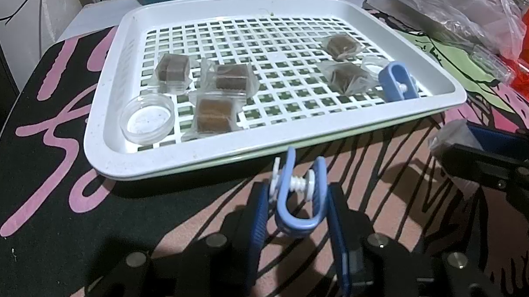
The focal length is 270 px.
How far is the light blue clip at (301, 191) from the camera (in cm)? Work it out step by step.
Physical size ≈ 2.6 cm
Opposite edges: (269, 190), (327, 193)
Apparent size = √((327 − 269)² + (193 − 190)²) = 58 px
Depth = focal length × physical size ÷ apparent size = 270 × 2.6 ÷ 58 = 12.1 cm
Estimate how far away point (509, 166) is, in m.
0.105
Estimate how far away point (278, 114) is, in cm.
19.5
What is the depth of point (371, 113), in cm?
17.2
